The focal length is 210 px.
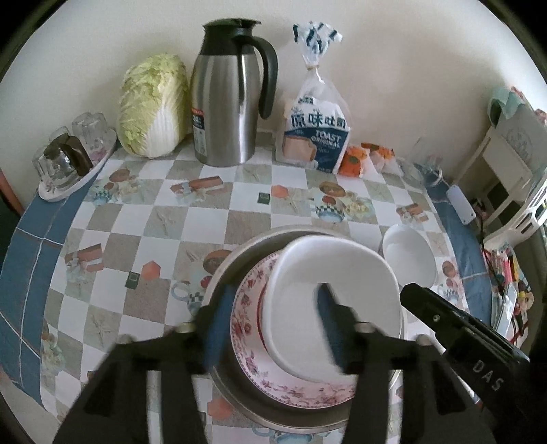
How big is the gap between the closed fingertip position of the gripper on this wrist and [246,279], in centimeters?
8.2

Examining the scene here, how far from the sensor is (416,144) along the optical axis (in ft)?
1.293

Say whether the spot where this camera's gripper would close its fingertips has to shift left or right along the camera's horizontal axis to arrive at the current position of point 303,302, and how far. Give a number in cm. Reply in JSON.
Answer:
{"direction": "right", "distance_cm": 2.7}

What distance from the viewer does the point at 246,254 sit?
224mm

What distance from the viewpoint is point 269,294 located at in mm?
129

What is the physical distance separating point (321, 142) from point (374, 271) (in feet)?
0.884

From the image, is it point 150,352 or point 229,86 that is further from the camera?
point 229,86

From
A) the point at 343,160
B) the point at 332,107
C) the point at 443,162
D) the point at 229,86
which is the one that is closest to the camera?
the point at 229,86

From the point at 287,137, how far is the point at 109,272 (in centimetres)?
37.2

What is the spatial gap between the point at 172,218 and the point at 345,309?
294 millimetres

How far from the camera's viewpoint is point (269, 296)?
12.8 cm

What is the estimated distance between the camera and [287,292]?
0.172m

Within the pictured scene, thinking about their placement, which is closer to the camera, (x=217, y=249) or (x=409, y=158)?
(x=217, y=249)

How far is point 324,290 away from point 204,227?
0.238m

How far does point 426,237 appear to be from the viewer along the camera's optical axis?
1.171 ft

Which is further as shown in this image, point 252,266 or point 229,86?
point 229,86

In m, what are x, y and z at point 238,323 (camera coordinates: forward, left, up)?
(0.189, 0.033, -0.087)

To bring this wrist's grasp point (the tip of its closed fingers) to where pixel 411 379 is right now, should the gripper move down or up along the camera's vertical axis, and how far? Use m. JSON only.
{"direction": "down", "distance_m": 0.016}

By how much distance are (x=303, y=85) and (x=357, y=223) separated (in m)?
0.266

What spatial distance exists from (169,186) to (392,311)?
14.75 inches

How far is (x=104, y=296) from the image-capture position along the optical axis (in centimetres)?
21.9

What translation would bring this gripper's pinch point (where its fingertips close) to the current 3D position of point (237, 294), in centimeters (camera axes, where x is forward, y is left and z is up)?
(6.8, 3.4, -2.5)

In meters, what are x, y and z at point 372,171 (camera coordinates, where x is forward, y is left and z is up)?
(0.400, -0.215, 0.135)

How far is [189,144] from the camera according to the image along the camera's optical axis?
0.412m

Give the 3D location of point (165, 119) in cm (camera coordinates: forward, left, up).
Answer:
(29.3, 18.8, 20.3)

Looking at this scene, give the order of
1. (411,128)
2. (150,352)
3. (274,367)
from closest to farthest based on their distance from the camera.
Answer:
1. (150,352)
2. (274,367)
3. (411,128)

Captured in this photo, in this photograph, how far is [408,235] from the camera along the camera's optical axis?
11.47 inches
